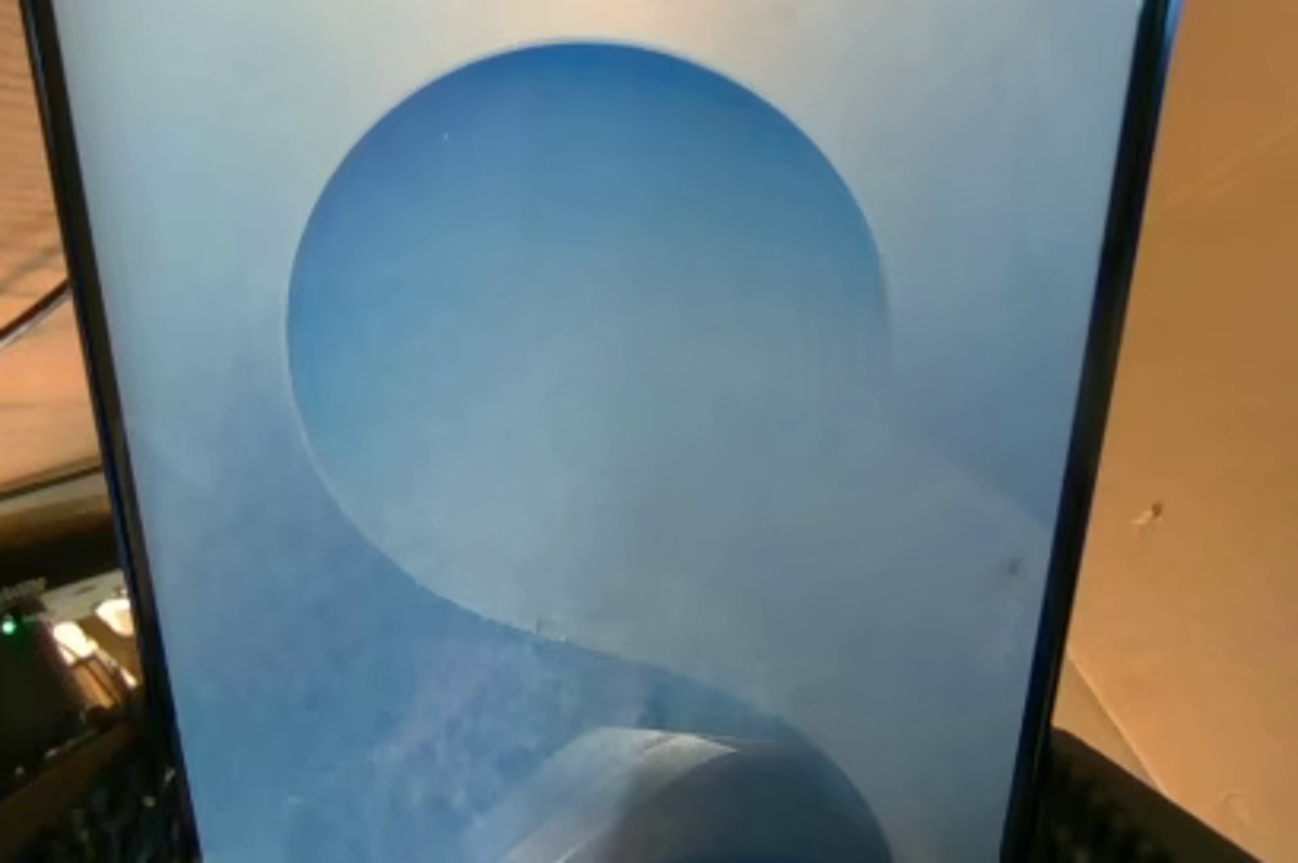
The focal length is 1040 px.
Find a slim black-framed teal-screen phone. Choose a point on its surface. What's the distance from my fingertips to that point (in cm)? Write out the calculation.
Where the fingertips would meet: at (590, 785), depth ≈ 9.5 cm
Slim black-framed teal-screen phone: at (604, 153), depth ≈ 7.1 cm
Ahead = object depth − fingertip depth = 7.1 − 9.5 = -2.4 cm
Right of the fingertips ≈ 0.1 cm
Down from the fingertips ≈ -5.2 cm
Total distance = √(ahead² + right² + down²) = √((-2.4)² + 0.1² + (-5.2)²) = 5.7 cm
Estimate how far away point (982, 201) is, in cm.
7.1
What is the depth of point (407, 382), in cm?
7.6
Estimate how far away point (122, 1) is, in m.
0.068
